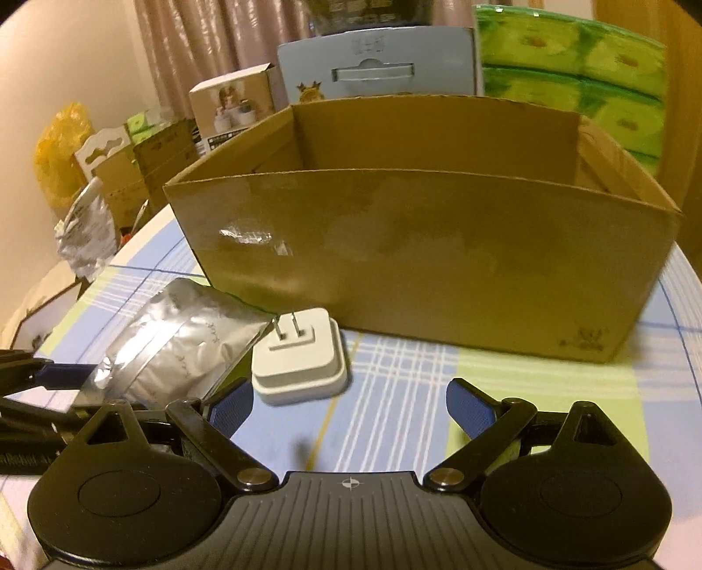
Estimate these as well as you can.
the pale blue carton vs the box, which is further away
Answer: The pale blue carton.
Is the plug small enough across to fit a 14 centimeters opening?
Answer: Yes.
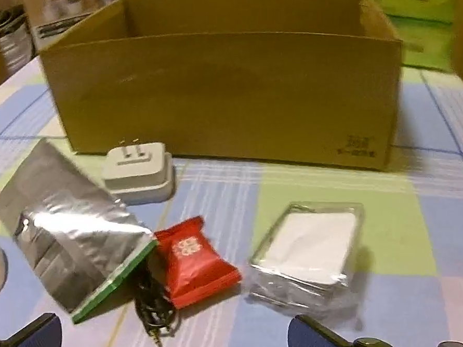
the silver foil bag vs the open cardboard box, which is further away
Answer: The open cardboard box.
Is the white plug adapter small enough across to fit a 2.7 centimeters opening?
Answer: No.
